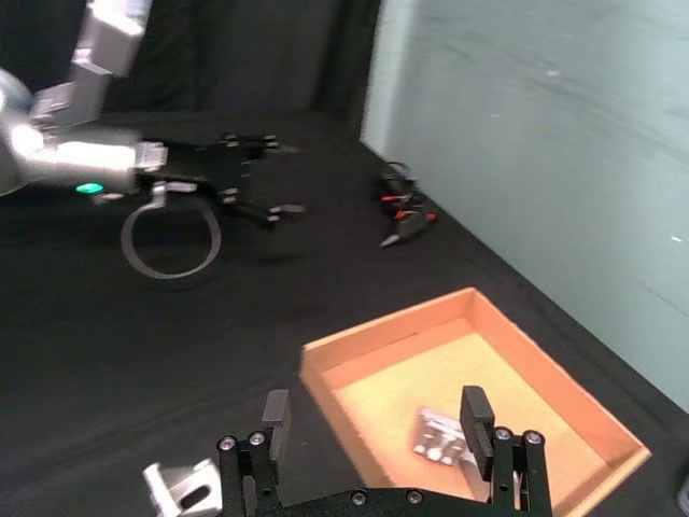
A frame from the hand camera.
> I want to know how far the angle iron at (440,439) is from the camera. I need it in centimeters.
Roughly 32.1 centimeters from the viewpoint.
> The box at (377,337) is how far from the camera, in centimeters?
39.4 centimeters, roughly.
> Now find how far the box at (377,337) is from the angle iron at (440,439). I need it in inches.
Approximately 4.2 inches.
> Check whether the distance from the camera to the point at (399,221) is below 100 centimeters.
yes
